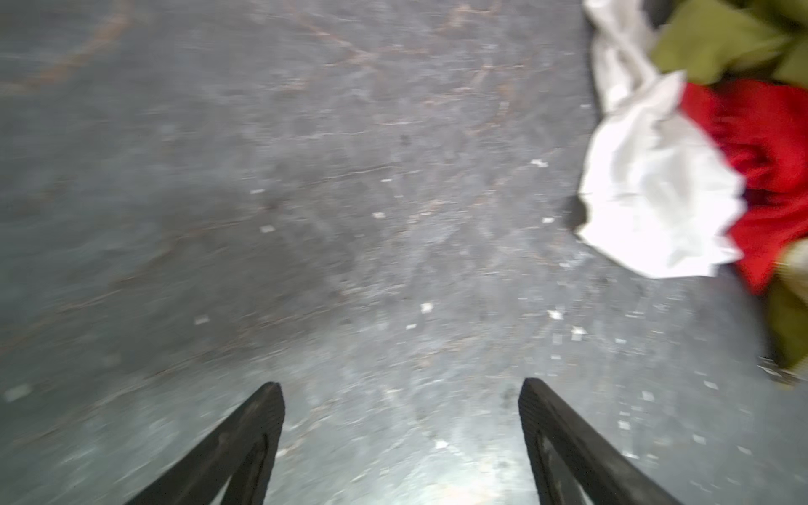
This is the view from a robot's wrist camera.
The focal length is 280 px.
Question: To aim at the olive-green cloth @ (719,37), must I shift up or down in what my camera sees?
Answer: up

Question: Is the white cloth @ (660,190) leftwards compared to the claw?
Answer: nope

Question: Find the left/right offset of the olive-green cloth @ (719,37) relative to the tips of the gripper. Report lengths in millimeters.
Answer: 307mm right

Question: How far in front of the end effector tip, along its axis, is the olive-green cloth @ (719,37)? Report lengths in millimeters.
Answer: 257mm

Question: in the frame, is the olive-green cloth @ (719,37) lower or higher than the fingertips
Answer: higher

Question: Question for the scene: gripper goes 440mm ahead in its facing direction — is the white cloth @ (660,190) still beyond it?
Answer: nope

